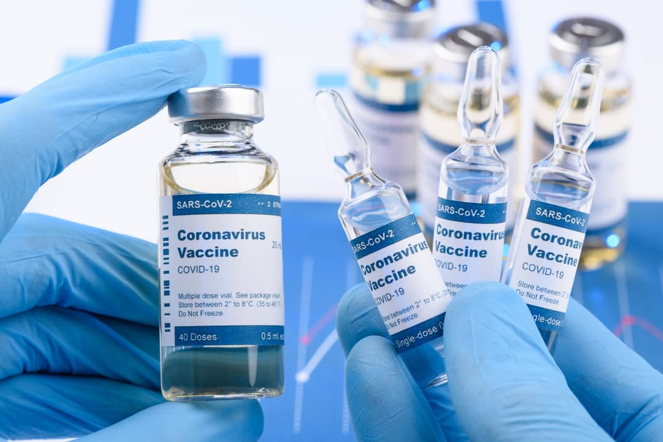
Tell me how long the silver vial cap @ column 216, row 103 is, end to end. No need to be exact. 2 centimeters
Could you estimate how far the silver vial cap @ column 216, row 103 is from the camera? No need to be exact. 25 centimeters
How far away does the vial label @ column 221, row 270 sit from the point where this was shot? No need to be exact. 25 centimeters
